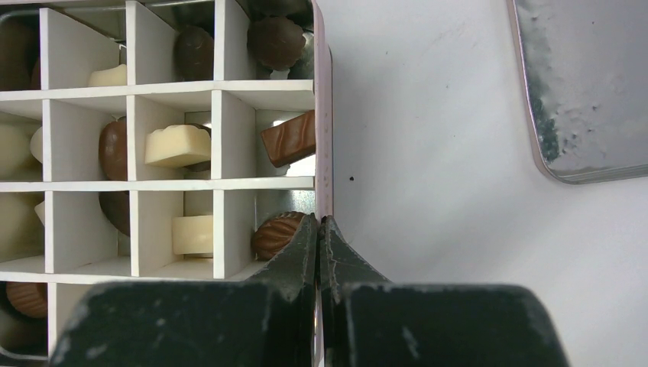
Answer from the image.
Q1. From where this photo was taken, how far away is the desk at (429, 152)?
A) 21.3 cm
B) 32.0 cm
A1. A) 21.3 cm

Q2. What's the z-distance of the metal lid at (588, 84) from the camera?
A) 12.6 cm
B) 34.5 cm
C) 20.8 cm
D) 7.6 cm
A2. C) 20.8 cm

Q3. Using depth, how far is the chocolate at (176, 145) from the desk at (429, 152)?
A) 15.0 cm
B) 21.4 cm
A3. A) 15.0 cm

